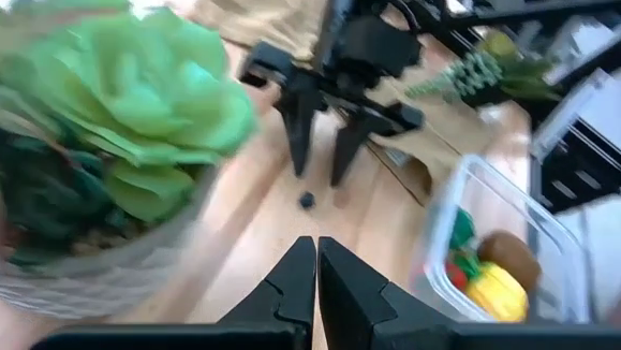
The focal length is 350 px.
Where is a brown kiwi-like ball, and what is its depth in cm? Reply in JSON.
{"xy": [503, 249], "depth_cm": 35.9}
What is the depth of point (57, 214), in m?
0.111
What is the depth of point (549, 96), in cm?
46.6
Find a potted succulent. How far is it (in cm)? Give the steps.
Pixel: (496, 74)
Edges: (478, 46), (483, 104)
Span in the image = sqrt((483 - 478)^2 + (104 - 46)^2) = 58 px
True span ≈ 8.3 cm
Distance from the camera = focal length * true span / span in the image = 350 * 8.3 / 58 = 50.1 cm
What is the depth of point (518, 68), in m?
0.471
